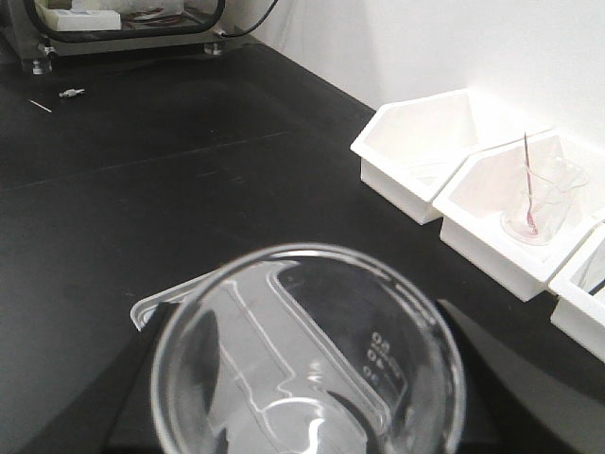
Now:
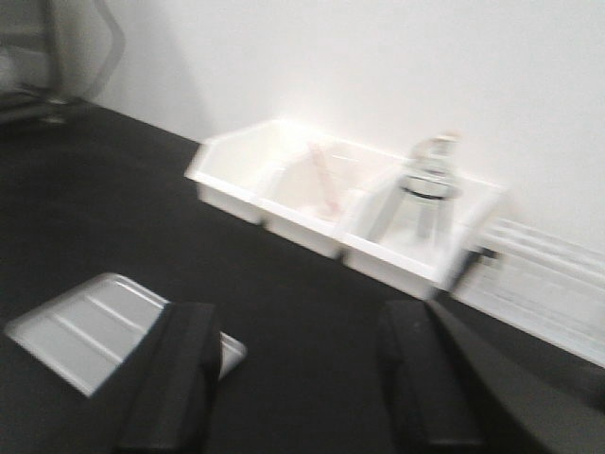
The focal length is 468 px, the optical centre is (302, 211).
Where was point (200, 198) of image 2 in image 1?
[359, 175]
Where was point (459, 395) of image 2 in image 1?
on the gripper
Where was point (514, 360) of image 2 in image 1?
out of view
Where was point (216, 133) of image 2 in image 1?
[387, 96]
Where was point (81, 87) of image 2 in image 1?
[246, 18]
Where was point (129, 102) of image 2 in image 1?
[293, 42]
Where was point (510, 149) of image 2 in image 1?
out of view
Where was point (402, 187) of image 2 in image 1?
out of view
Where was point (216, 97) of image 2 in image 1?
[395, 50]
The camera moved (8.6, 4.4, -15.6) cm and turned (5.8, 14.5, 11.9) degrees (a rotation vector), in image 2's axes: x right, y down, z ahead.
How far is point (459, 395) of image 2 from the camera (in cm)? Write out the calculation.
Match in image 1: it moves with the camera, so can't triangulate
Estimated depth: about 8.3 cm
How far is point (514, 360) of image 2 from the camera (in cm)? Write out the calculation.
Match in image 1: out of view, so can't triangulate
Estimated depth: about 58.0 cm
